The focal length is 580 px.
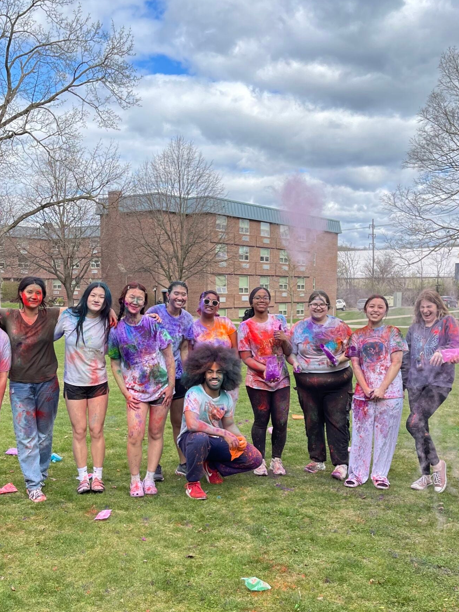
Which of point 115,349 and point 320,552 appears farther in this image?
point 115,349

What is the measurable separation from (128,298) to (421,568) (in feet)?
10.1

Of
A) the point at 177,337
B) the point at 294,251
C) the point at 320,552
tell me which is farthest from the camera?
the point at 294,251

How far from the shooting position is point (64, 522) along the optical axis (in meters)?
4.44

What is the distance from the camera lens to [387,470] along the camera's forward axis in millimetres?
5397

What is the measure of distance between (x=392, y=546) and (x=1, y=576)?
104 inches

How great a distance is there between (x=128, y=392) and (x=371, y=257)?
3881 centimetres

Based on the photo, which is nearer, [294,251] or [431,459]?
[431,459]

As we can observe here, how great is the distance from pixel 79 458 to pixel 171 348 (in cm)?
129

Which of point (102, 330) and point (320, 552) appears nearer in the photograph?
point (320, 552)

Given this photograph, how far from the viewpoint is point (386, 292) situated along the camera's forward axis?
21.1ft

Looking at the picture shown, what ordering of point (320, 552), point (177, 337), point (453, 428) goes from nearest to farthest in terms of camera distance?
point (320, 552) < point (177, 337) < point (453, 428)

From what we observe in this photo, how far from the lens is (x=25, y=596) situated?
130 inches

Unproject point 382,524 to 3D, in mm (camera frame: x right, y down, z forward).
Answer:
(1192, 1699, 4410)

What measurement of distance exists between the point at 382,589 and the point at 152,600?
54.0 inches

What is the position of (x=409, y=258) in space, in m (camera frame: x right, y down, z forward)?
(7.68, -1.98, 25.16)

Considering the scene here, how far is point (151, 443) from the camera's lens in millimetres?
5250

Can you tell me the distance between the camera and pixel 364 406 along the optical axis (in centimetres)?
533

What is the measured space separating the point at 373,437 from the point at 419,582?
203cm

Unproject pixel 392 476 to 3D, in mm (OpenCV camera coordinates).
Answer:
(1645, 1715, 5748)

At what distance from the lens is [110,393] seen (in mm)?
11352

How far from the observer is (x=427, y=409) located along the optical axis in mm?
5233

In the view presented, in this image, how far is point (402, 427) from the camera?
8.21m
